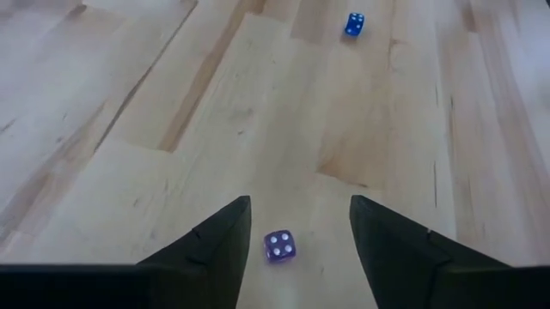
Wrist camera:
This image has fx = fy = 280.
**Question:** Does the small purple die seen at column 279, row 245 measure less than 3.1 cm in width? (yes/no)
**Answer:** yes

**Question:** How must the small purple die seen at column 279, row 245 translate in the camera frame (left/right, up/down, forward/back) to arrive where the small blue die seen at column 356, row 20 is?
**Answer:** 6.8 cm right, 16.4 cm up, 10.1 cm forward

